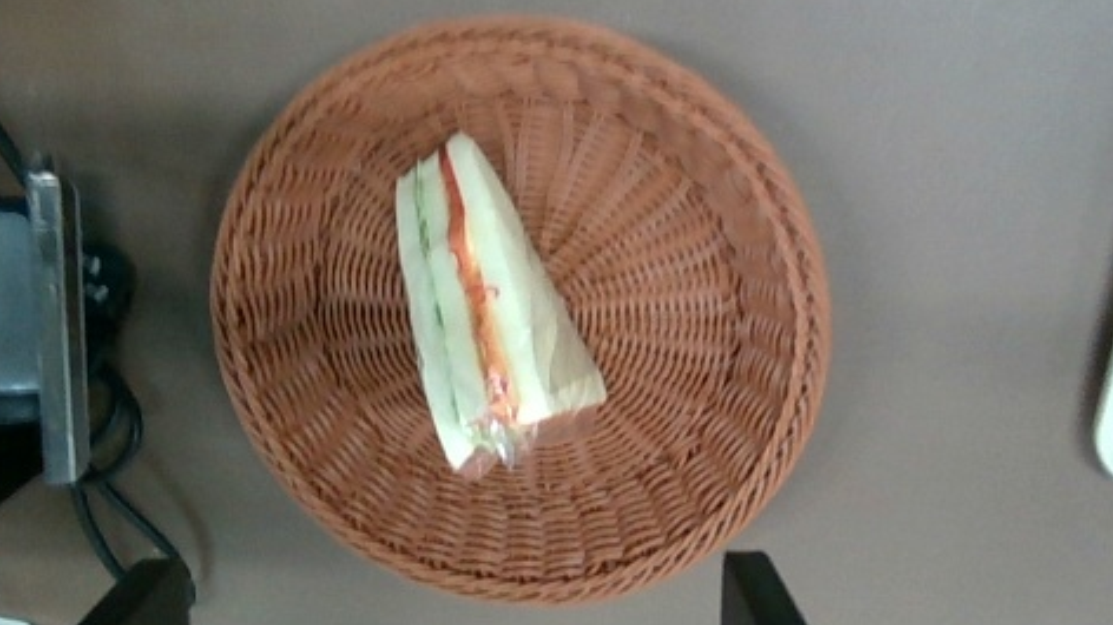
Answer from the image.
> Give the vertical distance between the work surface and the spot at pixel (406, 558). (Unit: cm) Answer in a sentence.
It's 5.3 centimeters up.
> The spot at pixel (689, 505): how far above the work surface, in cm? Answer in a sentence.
Its height is 4.1 centimeters.
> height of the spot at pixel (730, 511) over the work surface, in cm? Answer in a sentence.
It's 6.0 centimeters up.
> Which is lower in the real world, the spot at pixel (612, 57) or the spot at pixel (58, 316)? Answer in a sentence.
It's the spot at pixel (612, 57).
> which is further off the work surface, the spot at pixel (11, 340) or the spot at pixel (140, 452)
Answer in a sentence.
The spot at pixel (11, 340) is higher.
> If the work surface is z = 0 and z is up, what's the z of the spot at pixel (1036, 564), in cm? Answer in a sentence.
Its height is 0.0 centimeters.
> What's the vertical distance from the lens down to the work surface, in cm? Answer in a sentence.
The camera is at 45.1 centimeters.
